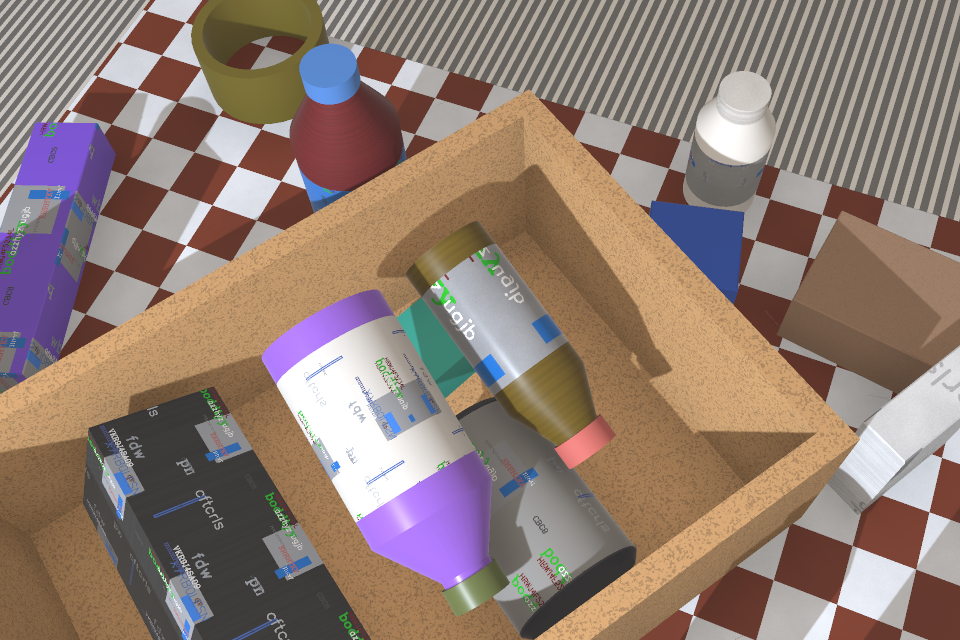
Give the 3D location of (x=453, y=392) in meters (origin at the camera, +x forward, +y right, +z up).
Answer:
(0.621, -0.016, -0.044)

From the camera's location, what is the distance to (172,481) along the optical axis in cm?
51.2

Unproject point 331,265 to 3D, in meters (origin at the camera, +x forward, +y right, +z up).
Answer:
(0.567, -0.082, 0.030)

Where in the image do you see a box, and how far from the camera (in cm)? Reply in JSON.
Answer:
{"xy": [901, 435], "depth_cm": 50.8}

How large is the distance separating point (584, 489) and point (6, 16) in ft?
5.044

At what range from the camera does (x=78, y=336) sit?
65.6cm

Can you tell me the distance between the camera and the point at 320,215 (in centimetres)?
54.5

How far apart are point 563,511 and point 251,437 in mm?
209

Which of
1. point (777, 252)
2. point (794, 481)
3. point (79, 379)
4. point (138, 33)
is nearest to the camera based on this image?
point (794, 481)

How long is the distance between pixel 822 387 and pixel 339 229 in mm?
302

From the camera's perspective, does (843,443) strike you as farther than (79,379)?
No

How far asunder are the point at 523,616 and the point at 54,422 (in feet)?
0.845

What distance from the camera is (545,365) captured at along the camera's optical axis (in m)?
0.509

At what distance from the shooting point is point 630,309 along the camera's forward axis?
23.22 inches

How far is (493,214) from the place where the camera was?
2.073 ft

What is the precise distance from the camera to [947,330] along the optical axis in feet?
1.892

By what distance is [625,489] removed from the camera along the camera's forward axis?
1.925ft

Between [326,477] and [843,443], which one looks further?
[326,477]
